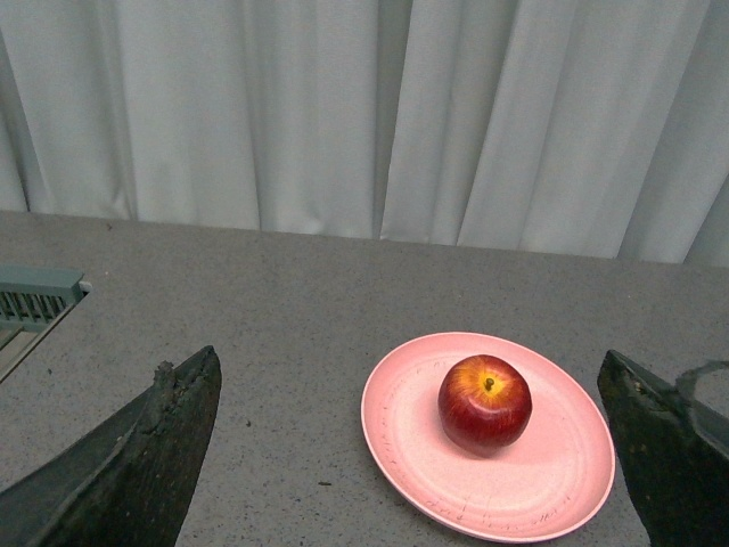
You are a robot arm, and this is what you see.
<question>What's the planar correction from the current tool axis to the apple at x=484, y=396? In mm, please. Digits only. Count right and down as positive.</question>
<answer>[91, 206]</answer>
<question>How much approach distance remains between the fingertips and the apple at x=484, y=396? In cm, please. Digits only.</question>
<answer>20.0</answer>
